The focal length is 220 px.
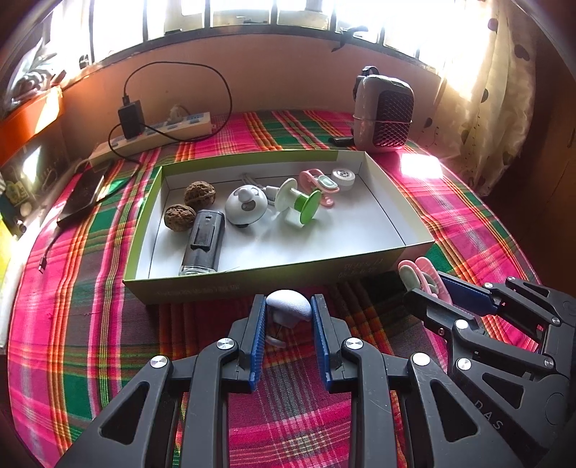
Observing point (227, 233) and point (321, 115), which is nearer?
point (227, 233)

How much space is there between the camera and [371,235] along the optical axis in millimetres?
204

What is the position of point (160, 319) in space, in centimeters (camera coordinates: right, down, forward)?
(-9.5, 5.6, 13.8)

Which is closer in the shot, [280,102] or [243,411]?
[243,411]

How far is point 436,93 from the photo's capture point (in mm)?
470

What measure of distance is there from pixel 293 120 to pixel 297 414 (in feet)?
1.542

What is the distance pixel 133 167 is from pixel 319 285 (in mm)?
336

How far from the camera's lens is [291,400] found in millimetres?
112

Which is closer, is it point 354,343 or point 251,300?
point 354,343

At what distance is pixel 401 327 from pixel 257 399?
4.56 inches

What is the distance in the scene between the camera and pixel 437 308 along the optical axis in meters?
0.106

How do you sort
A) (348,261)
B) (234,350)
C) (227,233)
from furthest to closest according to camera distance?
(227,233) > (348,261) > (234,350)

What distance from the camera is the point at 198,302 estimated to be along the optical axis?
5.92 inches

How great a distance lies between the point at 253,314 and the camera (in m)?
0.098

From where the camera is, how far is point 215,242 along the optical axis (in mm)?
163

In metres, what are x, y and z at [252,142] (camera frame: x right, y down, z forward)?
(-0.057, -0.162, 0.323)

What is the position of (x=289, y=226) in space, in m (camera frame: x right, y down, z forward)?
(0.002, -0.016, 0.203)

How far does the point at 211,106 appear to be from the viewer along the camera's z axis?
404 millimetres

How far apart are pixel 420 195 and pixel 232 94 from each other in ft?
1.403

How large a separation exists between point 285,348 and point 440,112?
794 mm

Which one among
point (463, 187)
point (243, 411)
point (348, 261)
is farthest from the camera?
point (463, 187)

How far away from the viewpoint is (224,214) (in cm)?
20.8

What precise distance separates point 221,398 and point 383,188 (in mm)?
237
